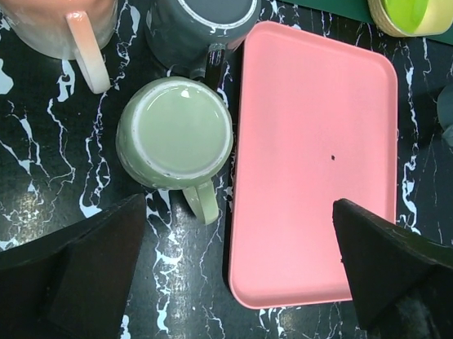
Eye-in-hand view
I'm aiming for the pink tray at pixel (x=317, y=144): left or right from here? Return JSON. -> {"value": "right"}
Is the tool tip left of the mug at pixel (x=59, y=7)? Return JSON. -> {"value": false}
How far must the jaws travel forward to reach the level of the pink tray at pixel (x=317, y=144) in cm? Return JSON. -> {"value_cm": 17.8}
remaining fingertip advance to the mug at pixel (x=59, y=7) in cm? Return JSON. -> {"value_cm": 12.8}
